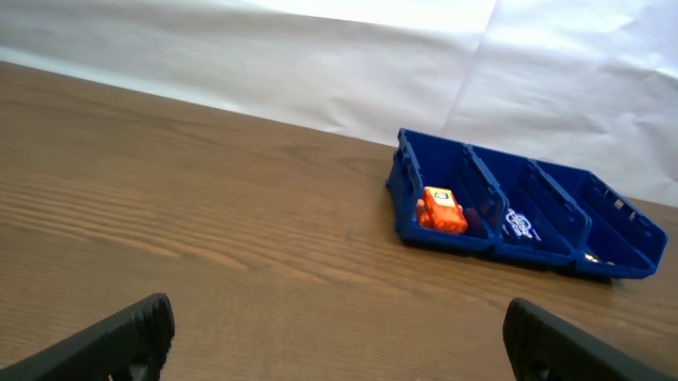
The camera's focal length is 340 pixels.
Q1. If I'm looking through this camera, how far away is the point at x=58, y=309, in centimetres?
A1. 24.5

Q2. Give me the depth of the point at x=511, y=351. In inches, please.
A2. 3.5

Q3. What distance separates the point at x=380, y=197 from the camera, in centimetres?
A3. 47.8

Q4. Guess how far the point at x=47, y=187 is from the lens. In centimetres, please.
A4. 34.6

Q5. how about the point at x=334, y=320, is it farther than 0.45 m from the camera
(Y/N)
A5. N

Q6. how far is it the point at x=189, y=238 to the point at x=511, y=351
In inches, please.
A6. 12.0

